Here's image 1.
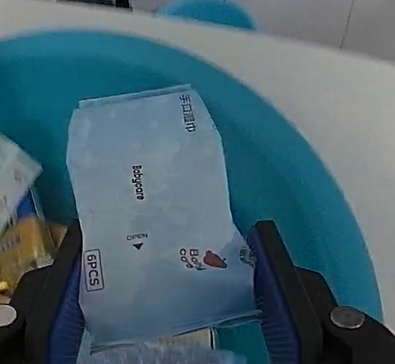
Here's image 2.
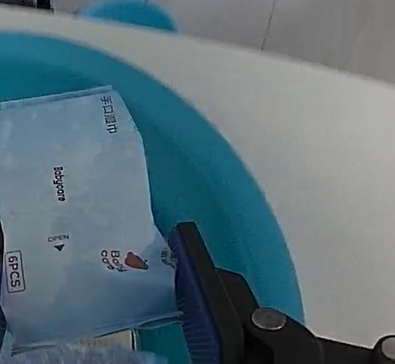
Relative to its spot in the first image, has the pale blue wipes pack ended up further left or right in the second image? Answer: Left
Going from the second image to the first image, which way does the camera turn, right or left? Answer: Left
